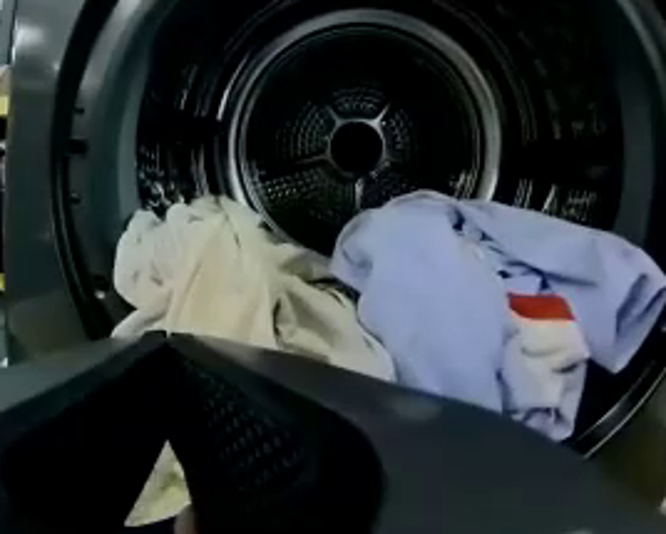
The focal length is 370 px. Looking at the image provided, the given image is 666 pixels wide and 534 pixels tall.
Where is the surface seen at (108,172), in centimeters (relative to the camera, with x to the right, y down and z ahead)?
(-15.7, -6.3, 22.9)

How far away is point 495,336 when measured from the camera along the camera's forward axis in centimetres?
22.1

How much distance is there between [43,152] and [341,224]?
533mm

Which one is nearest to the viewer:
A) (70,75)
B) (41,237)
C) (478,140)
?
(70,75)

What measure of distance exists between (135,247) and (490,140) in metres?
0.593

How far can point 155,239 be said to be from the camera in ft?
0.814

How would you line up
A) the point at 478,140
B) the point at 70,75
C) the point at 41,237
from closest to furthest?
the point at 70,75, the point at 41,237, the point at 478,140

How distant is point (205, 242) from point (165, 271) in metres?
0.035

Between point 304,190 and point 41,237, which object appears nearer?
point 41,237

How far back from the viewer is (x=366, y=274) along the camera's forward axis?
264 millimetres

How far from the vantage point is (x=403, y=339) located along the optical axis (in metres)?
0.229

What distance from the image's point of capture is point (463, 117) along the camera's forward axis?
0.649 metres

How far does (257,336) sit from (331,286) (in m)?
0.082

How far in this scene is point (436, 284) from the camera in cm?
23.0

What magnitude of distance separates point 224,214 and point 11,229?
19.0cm

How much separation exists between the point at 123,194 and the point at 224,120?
0.437 m

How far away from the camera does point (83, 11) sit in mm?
177

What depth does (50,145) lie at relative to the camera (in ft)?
0.700

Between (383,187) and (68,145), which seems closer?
(68,145)

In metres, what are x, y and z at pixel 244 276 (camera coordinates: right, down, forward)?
(-0.050, 0.007, 0.223)

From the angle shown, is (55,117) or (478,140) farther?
(478,140)

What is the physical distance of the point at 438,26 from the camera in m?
0.570

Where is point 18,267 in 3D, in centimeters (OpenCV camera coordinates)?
(-25.8, 1.7, 24.7)
